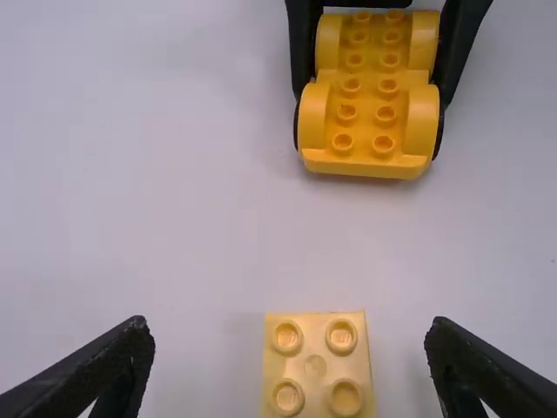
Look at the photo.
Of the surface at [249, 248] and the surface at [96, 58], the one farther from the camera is the surface at [96, 58].
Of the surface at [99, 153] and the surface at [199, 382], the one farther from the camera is the surface at [99, 153].
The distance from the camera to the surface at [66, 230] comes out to 16.3 centimetres.
